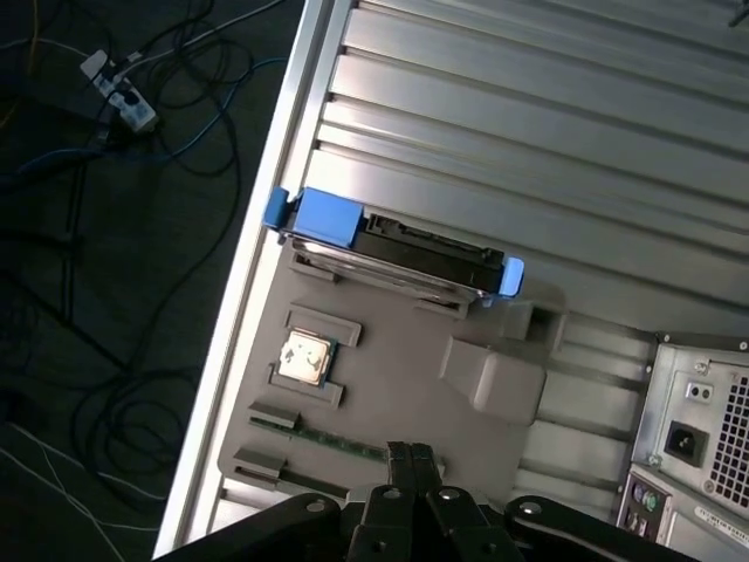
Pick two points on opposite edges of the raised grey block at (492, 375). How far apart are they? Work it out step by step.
True size ≈ 2.8 cm
Endpoints: (481, 411), (499, 353)
Size in pixels = √((499 - 481)² + (411 - 353)²) = 61 px
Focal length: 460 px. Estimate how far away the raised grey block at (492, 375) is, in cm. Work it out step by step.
Distance from the camera = focal length × true size / size in pixels = 460 × 2.8 / 61 = 21.1 cm
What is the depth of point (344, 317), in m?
0.35
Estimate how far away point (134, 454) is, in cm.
116.0
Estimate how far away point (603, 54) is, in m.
0.37
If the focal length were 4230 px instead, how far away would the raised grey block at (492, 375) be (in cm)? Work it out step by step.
Distance from the camera = focal length × true size / size in pixels = 4230 × 2.8 / 61 = 194.2 cm
